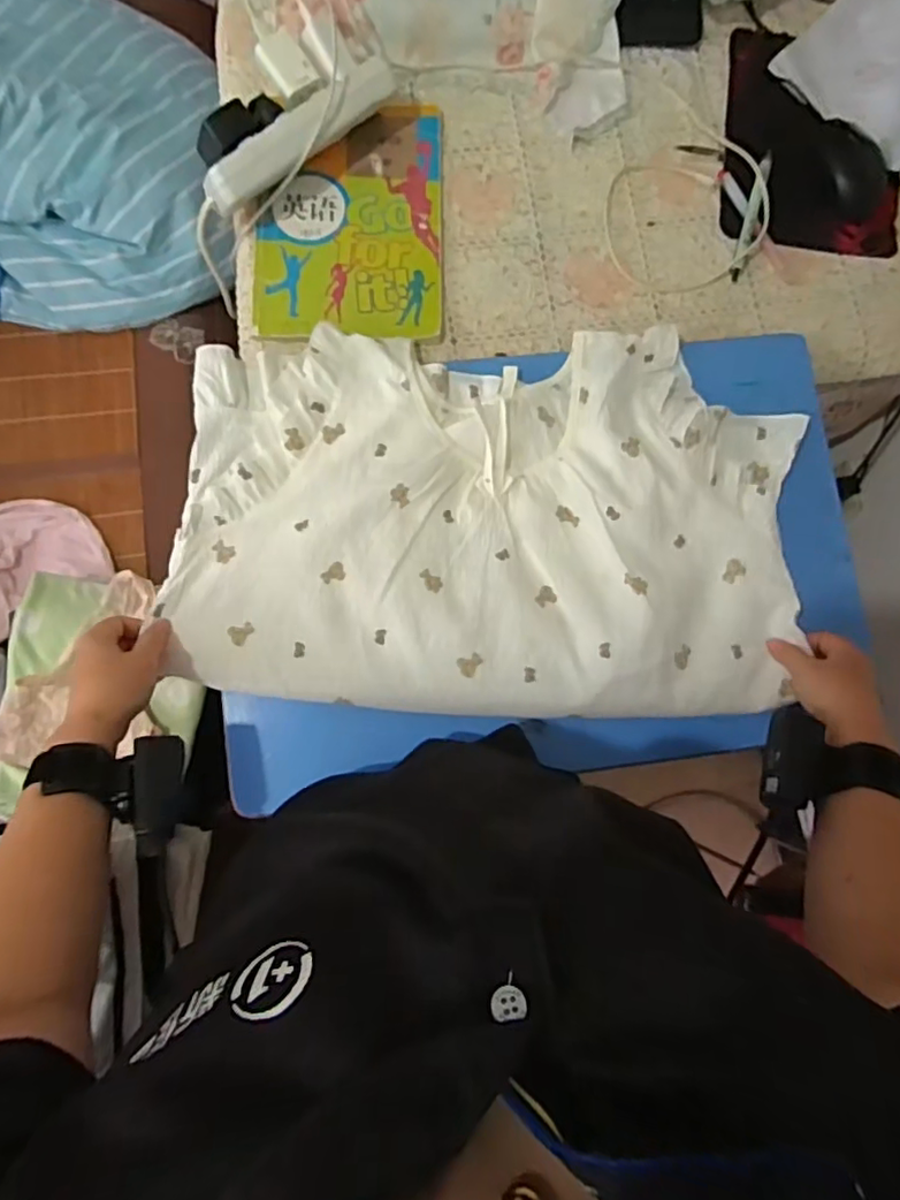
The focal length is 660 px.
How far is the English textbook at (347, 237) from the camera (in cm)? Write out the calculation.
Opposite edges: (389, 105), (389, 339)
True span ≈ 23.6 cm
Span in pixels = 339 - 105 = 234 px
Depth = focal length * true span / span in pixels = 660 * 23.6 / 234 = 66.6 cm
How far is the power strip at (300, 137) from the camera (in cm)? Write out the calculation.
Opposite edges: (207, 199), (389, 68)
True span ≈ 20.8 cm
Span in pixels = sqrt((389 - 207)^2 + (199 - 68)^2) = 224 px
Depth = focal length * true span / span in pixels = 660 * 20.8 / 224 = 61.3 cm
